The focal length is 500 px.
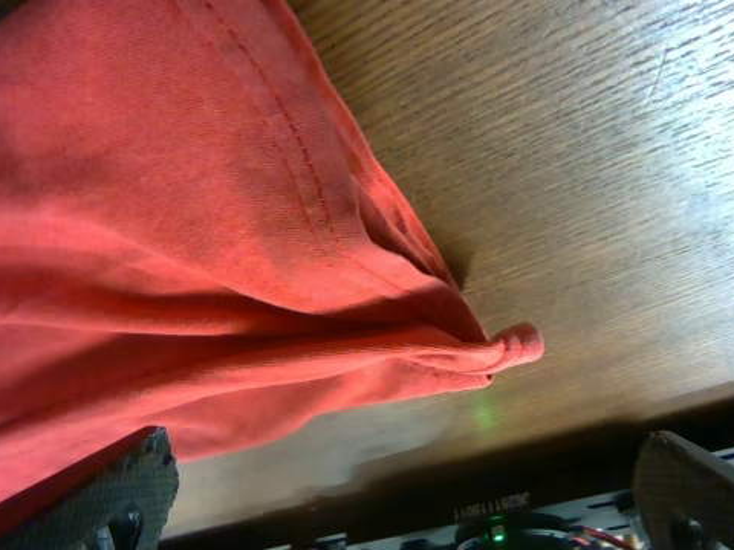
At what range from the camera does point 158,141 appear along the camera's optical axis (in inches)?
5.07

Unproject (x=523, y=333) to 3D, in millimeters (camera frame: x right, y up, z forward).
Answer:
(54, -20, 167)

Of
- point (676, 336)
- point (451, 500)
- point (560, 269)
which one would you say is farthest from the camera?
point (451, 500)

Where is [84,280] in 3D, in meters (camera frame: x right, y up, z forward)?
(-0.088, -0.002, 0.162)

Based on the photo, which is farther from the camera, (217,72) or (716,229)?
(716,229)

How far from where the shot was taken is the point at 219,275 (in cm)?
15.1

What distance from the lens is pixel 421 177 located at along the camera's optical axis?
0.470 feet

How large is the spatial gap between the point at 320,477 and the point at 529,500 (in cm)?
12.0

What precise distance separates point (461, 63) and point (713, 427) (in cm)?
22.2

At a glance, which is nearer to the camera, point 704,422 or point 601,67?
point 601,67

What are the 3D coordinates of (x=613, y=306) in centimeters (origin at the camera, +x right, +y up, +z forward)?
(9.3, -1.2, 17.9)

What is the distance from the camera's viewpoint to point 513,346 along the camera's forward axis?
0.17 m

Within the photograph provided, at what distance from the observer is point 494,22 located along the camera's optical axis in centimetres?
11.2

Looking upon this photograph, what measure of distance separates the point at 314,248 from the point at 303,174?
0.073 ft

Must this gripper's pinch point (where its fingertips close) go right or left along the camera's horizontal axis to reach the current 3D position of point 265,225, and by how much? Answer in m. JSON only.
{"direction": "left", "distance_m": 0.035}

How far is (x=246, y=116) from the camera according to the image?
12.3 cm

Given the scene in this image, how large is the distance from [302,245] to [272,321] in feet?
0.13

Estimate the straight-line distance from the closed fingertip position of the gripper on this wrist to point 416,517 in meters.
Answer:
0.22

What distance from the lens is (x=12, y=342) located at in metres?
0.19

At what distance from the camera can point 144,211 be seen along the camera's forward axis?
0.14 meters

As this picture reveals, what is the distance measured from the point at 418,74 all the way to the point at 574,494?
222mm

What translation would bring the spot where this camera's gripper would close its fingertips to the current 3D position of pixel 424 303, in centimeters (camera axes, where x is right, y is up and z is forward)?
(1.2, 2.5, 6.6)

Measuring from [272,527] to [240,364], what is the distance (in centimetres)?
22.8

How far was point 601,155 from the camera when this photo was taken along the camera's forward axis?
13.5 cm

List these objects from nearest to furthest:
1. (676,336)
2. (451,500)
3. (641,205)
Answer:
(641,205) < (676,336) < (451,500)

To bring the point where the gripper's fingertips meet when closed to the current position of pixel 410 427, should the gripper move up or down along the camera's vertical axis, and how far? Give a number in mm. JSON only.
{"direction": "down", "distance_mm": 42}

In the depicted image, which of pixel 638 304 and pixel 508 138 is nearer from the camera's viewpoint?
pixel 508 138
